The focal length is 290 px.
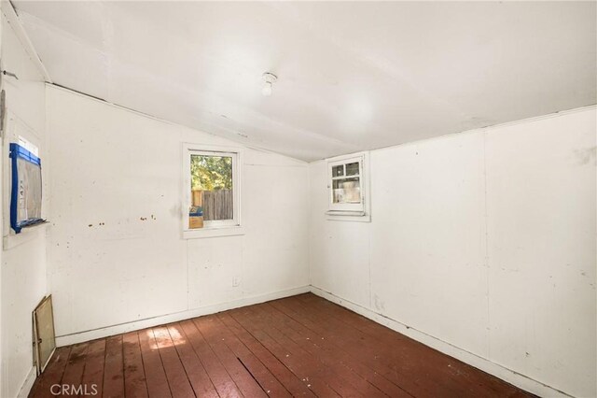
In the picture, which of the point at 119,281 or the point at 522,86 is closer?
the point at 522,86

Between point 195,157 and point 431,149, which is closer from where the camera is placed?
point 431,149

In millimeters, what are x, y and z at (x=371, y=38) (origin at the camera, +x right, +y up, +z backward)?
(336, 734, -1313)

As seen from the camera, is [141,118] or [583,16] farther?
[141,118]

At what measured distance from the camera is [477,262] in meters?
2.21

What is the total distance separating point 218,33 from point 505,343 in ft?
8.94

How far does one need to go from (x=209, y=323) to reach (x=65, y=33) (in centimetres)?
276

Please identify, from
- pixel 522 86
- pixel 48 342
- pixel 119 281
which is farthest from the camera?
pixel 119 281

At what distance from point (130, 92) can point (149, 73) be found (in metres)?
0.57

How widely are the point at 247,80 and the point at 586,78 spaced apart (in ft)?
6.04

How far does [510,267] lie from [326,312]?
1.98 metres

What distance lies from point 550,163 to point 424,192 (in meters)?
0.91

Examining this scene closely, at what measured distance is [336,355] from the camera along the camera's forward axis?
2.42 m

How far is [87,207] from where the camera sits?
2.75 m

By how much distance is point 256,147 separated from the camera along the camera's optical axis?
12.1 feet

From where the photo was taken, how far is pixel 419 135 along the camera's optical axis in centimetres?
248

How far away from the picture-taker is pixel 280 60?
162 cm

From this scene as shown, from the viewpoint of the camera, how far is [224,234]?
137 inches

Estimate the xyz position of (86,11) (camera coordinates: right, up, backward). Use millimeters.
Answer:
(-1125, 991, -1517)

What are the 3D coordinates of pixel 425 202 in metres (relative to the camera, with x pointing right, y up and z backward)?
(1.15, -0.03, -2.58)

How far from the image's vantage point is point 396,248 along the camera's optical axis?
9.36ft

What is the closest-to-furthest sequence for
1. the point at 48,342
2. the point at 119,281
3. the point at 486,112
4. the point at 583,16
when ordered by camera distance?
1. the point at 583,16
2. the point at 486,112
3. the point at 48,342
4. the point at 119,281

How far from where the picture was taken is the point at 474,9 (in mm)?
1067
